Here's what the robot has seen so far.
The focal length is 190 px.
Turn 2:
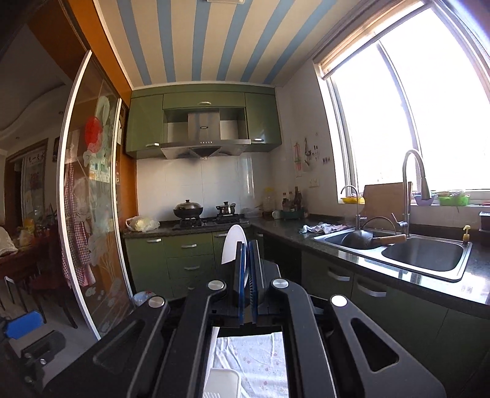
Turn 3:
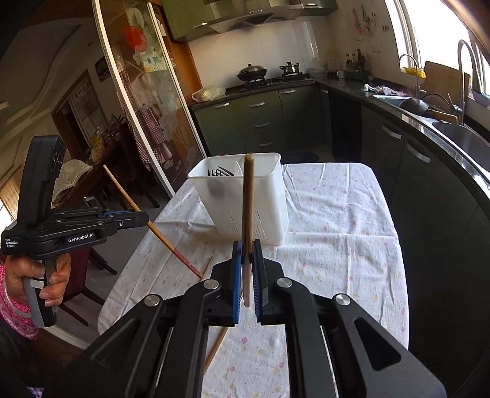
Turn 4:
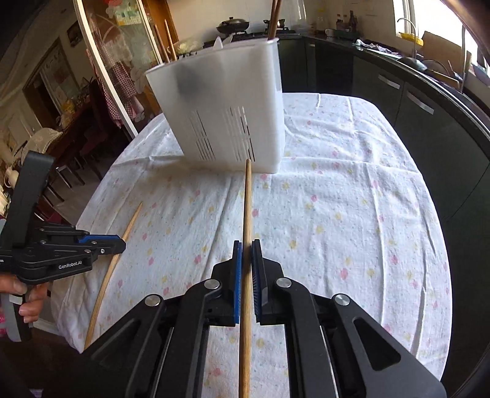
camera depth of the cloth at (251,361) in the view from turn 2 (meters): 0.30
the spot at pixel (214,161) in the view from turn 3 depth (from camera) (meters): 0.33
